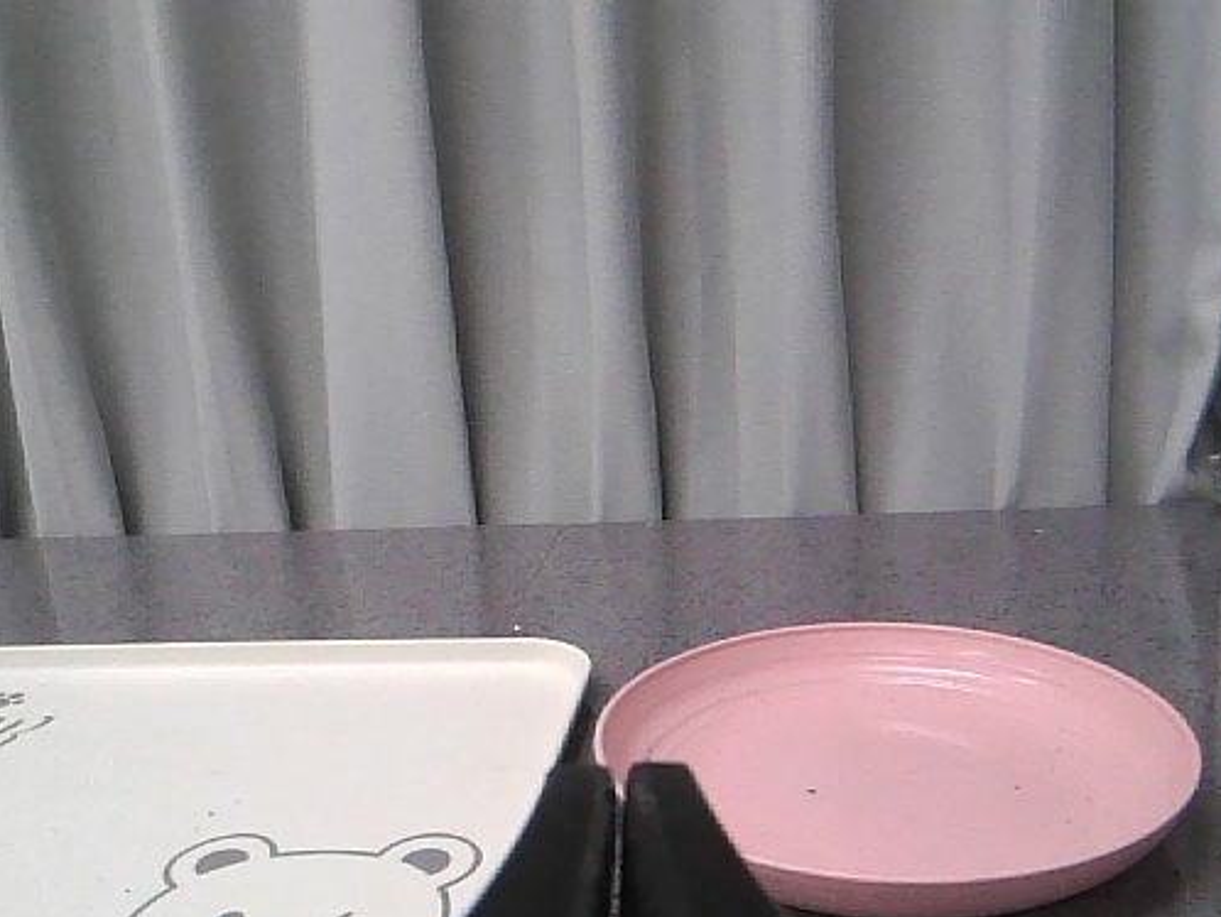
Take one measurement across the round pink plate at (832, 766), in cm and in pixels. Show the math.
Physical size ≈ 18.9 cm
Endpoints: (597, 750), (1192, 792)
Size in pixels = √((1192 − 597)² + (792 − 750)²) = 596 px
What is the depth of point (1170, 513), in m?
0.755
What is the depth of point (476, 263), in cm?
79.2
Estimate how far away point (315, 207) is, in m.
0.787
